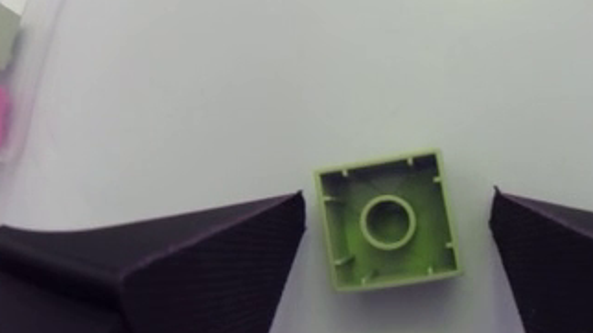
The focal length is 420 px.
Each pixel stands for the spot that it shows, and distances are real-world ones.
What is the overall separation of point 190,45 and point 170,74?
0.53 inches

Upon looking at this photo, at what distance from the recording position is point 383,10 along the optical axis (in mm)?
126

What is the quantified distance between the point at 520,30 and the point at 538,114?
0.03 m

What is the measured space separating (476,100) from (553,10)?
4.1 cm

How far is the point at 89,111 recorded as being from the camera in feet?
0.54

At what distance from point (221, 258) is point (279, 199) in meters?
0.03

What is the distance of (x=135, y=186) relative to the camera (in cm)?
15.1

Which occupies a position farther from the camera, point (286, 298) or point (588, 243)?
point (286, 298)

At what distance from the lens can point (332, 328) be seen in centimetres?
12.3

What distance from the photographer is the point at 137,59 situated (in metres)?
0.16

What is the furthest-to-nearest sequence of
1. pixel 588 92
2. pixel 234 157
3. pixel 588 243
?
1. pixel 234 157
2. pixel 588 92
3. pixel 588 243

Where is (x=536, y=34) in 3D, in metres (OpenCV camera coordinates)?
(0.074, -0.040, 0.109)

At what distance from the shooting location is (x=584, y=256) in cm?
5.6

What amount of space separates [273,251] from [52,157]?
13.3cm

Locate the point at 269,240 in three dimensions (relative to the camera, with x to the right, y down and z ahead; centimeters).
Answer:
(-0.6, 1.6, 9.2)

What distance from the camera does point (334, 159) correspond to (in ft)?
0.42

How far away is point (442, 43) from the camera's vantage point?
11.9cm

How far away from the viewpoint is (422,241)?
4.38 inches

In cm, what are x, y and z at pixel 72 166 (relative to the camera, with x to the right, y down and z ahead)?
(-9.9, 0.4, 16.5)

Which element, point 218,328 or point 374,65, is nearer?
point 218,328

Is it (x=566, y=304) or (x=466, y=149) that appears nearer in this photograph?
(x=566, y=304)

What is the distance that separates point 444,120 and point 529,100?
27mm

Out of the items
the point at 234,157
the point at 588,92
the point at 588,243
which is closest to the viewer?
the point at 588,243
